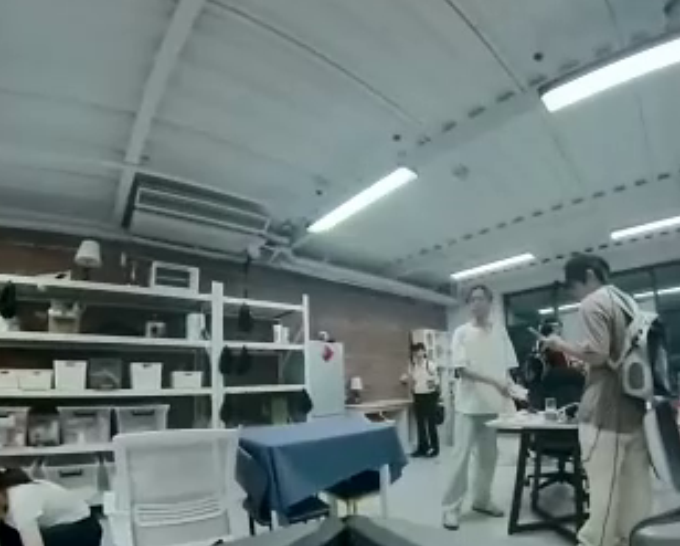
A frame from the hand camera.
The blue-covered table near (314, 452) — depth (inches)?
51.3 inches
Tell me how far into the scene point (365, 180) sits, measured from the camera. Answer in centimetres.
310.5 centimetres
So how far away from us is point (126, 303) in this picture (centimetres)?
266.8 centimetres
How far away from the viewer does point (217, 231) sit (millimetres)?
3242 millimetres
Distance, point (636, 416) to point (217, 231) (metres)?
3.487 metres
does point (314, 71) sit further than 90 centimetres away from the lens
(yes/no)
Yes
